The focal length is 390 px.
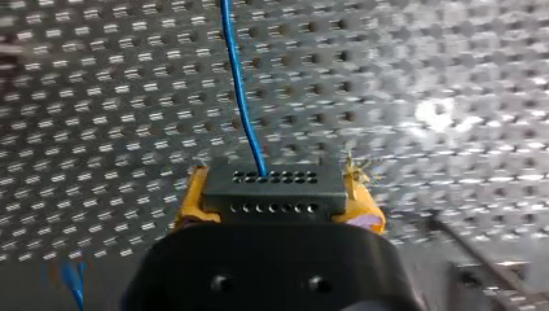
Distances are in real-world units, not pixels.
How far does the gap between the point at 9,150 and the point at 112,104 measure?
0.280ft

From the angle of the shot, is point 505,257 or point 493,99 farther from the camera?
point 505,257

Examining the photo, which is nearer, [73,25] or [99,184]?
[73,25]

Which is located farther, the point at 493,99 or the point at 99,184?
the point at 99,184

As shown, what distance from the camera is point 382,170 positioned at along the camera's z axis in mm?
272

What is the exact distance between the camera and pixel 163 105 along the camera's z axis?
270 mm

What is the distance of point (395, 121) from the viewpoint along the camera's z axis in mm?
265

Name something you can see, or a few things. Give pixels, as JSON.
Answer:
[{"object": "black connector", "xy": [272, 188]}]

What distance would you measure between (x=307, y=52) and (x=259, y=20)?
0.038 metres

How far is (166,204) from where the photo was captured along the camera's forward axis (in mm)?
284

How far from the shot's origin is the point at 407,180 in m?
0.273

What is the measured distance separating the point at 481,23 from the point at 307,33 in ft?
0.363

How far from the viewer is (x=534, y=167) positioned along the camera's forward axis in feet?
0.876

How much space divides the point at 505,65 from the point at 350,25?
0.343 feet

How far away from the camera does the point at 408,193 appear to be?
27.4cm

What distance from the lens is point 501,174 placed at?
0.269 meters

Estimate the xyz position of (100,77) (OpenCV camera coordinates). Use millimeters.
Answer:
(-120, -61, 267)

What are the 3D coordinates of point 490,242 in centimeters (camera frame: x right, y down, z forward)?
(15.2, 5.4, 27.9)
